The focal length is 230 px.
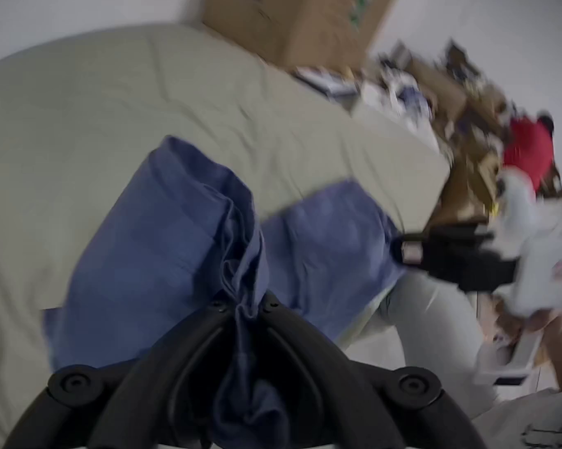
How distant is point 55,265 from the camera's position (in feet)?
0.56

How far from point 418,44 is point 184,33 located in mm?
2512

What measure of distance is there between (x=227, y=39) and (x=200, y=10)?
293 millimetres

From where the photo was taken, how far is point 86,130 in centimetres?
26.7

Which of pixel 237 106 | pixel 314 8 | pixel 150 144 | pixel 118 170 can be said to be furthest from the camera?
pixel 314 8

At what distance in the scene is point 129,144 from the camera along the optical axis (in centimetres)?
28.6

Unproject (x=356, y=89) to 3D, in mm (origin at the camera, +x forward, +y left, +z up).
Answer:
(704, -283, 460)

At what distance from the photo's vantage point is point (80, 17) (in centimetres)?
38.1

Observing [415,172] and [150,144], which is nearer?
[150,144]

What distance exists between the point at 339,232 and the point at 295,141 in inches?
8.14

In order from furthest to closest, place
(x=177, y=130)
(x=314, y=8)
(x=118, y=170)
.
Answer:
(x=314, y=8) → (x=177, y=130) → (x=118, y=170)

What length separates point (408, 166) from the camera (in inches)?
21.38

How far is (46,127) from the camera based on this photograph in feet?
0.77

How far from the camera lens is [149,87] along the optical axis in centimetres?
37.4

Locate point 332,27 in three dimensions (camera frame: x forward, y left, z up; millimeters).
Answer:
(581, -201, 643)

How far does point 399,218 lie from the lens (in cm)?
40.7

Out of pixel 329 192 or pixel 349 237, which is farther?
pixel 329 192

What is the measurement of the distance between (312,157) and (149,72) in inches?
16.99

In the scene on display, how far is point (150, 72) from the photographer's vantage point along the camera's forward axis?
405 millimetres

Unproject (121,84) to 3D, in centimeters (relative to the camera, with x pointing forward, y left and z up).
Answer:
(35.2, 33.5, 29.3)

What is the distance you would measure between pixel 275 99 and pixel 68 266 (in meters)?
0.52

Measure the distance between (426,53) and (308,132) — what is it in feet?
8.55
